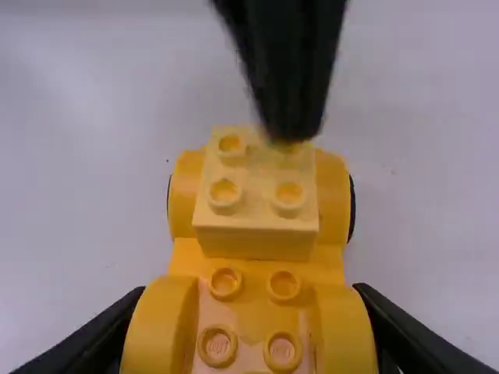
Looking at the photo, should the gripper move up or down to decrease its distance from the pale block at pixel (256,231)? up
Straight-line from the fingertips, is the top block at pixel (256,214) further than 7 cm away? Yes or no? no
